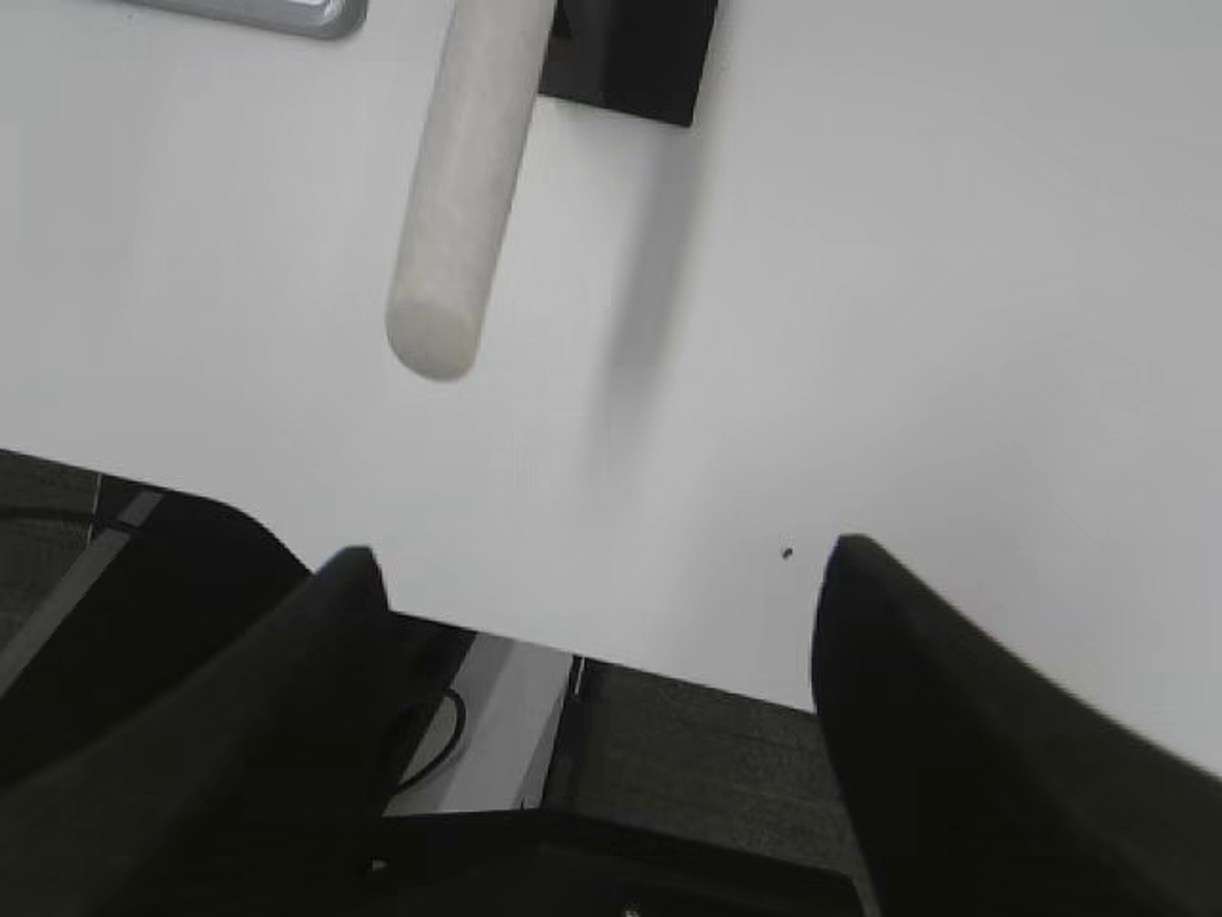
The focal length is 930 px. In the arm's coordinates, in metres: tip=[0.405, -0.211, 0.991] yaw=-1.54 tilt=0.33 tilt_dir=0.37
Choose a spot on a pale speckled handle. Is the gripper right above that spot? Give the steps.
Pale speckled handle: pixel (485, 90)
Spot straight below the gripper: (660, 424)
Gap right in the picture ≈ -0.028 m
Gap up in the picture ≈ 0.080 m
Picture right, in the arm's axes = (cos(yaw), sin(yaw)) = (cos(-1.54), sin(-1.54)) = (0.031, -1.000)
Picture up, in the arm's axes = (-sin(yaw), cos(yaw)) = (1.000, 0.031)
Move = gap right × picture right + gap up × picture up = -0.028 × (0.031, -1.000) + 0.080 × (1.000, 0.031) = (0.079, 0.030) m
Target = tip + move = (0.405, -0.211) + (0.079, 0.030) = (0.484, -0.181) m
Length of the move = √(0.079² + 0.030²) = 0.085 m
Lined up (within 0.02 m)? 0.085 ≥ 0.02, so no
